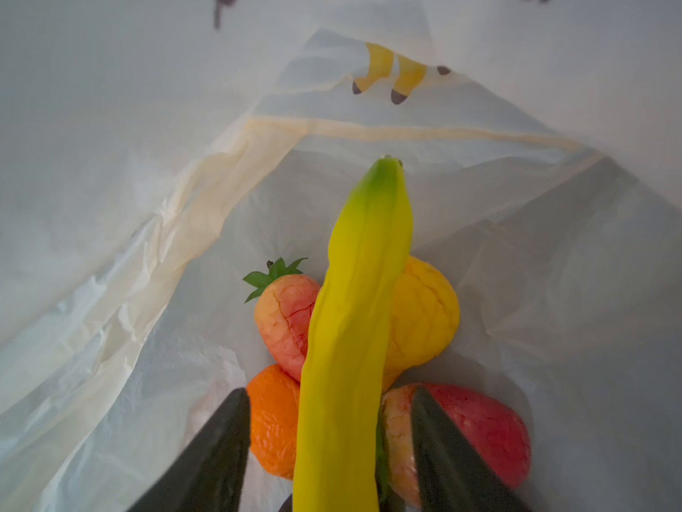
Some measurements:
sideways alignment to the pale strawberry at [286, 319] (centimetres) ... left: 2.3
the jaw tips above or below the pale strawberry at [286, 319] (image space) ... below
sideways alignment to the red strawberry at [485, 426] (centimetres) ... right: 7.0
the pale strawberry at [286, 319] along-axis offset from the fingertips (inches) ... 2.5
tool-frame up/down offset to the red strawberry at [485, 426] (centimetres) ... down: 3.8
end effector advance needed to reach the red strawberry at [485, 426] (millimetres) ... 18
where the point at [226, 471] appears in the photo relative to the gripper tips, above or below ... below
